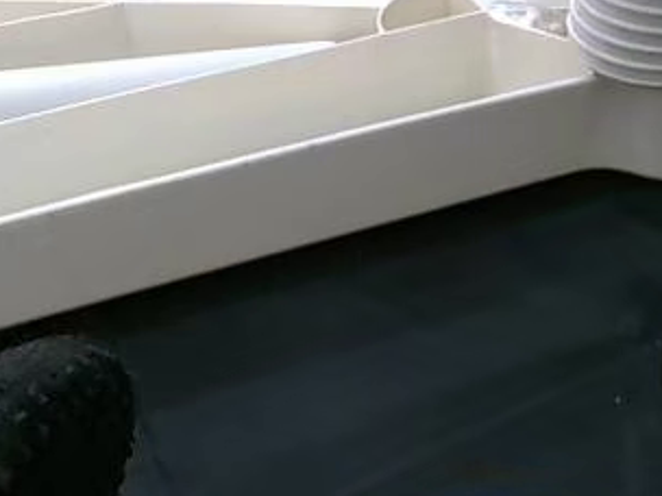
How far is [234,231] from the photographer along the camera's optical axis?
240 mm

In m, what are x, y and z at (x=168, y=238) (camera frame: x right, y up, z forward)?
(-0.043, 0.002, 0.235)

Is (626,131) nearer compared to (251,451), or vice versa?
(251,451)

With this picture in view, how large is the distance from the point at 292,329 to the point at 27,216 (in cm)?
7.0

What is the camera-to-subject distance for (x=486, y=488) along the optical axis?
18.5cm

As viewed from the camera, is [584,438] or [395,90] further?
[395,90]

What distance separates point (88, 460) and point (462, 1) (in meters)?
0.254

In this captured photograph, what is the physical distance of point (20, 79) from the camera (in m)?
0.266

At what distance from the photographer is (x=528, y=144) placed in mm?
254

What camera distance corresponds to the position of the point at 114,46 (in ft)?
0.988

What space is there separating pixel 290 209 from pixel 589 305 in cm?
8.2

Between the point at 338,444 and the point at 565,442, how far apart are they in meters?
0.050

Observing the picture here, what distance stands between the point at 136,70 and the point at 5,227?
3.14 inches

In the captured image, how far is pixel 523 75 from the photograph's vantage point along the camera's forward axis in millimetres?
276

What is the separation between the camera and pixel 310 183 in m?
0.239

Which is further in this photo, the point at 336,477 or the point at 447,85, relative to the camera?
the point at 447,85

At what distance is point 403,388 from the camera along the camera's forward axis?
208 millimetres

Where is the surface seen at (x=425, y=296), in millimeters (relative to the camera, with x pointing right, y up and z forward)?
(25, -13, 232)

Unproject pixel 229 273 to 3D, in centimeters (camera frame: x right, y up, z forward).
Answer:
(-2.8, -0.7, 24.6)

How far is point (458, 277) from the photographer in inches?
9.34
